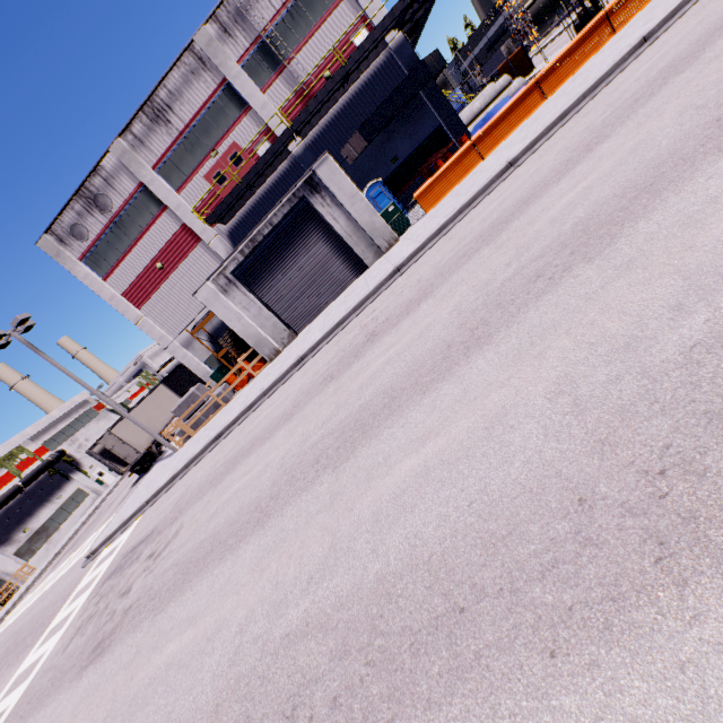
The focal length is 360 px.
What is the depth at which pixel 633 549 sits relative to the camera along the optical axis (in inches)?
93.4

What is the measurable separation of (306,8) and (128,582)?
1102 inches

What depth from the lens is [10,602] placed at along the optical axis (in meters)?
28.0

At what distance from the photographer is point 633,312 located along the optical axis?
151 inches

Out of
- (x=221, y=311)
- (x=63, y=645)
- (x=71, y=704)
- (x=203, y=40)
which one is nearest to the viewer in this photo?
(x=71, y=704)

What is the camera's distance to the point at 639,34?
454 inches

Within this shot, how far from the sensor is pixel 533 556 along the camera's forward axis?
279 centimetres

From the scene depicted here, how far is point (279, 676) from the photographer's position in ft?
12.4

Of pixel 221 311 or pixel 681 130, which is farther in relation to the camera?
pixel 221 311

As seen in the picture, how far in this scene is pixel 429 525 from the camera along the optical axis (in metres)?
3.75

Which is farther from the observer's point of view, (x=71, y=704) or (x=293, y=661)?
(x=71, y=704)

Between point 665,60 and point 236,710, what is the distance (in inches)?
588

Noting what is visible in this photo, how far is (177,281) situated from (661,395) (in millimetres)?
27363

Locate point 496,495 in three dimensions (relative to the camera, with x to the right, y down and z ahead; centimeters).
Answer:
(128, 127, 343)

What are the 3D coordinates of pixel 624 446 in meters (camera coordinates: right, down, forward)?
(2.10, 0.68, 2.89)

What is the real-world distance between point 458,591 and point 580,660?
39.4 inches

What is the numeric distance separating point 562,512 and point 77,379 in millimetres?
22758

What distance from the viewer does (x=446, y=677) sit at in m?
2.63

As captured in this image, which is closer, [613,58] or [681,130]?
[681,130]

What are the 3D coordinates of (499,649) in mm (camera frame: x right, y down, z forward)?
(962, 1999, 2514)

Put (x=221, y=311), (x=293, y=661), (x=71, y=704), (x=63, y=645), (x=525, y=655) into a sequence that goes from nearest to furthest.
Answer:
(x=525, y=655), (x=293, y=661), (x=71, y=704), (x=63, y=645), (x=221, y=311)

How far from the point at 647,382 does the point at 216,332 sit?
26.8m

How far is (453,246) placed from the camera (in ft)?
34.7
